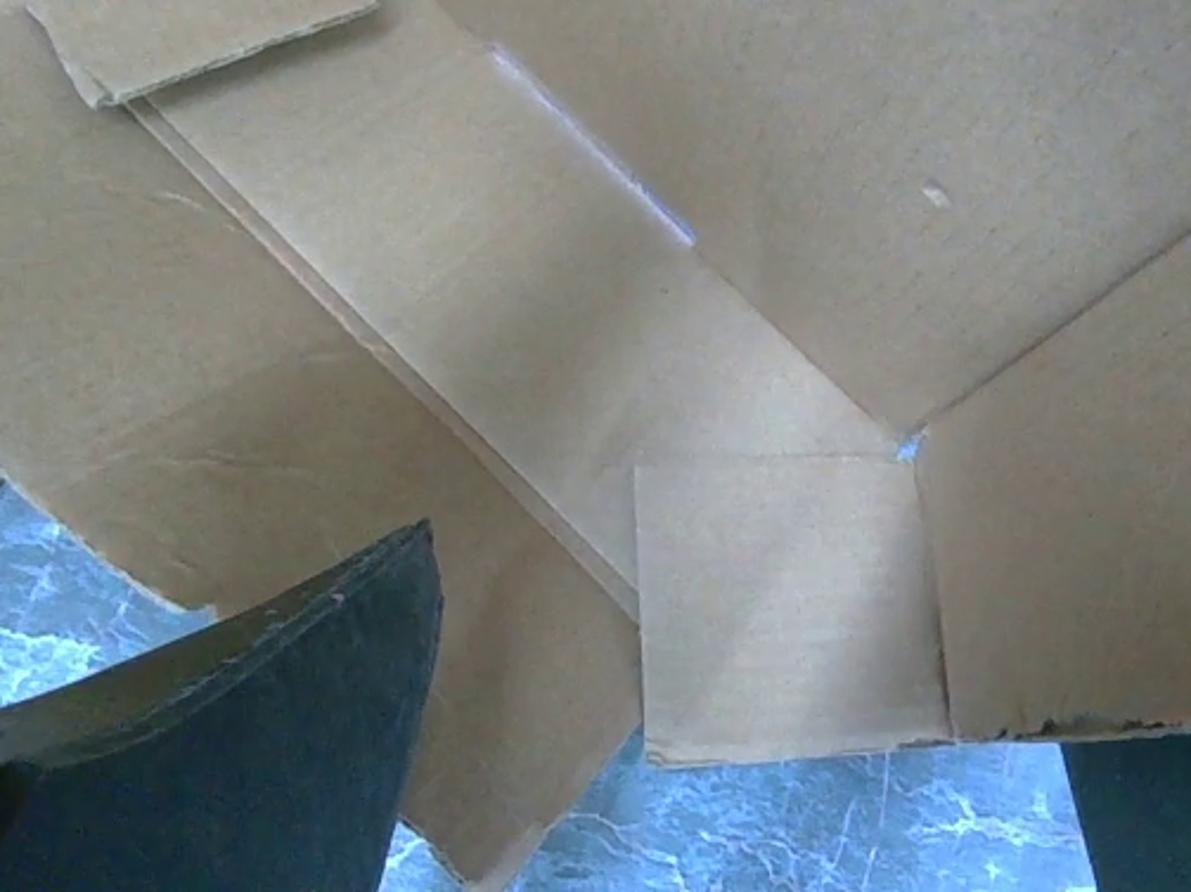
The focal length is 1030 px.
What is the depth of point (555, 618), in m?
0.179
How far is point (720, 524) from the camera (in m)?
0.178
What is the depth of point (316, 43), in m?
0.196
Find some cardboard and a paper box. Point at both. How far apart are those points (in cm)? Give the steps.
Cardboard: at (794, 651), depth ≈ 17.2 cm
Paper box: at (1002, 285), depth ≈ 15.4 cm
Offset across the image ≈ 6.6 cm
Depth offset = 17.2 - 15.4 = 1.8 cm
Straight-line distance = √(offset across the image² + depth offset²) = √(6.6² + 1.8²) = 6.8 cm
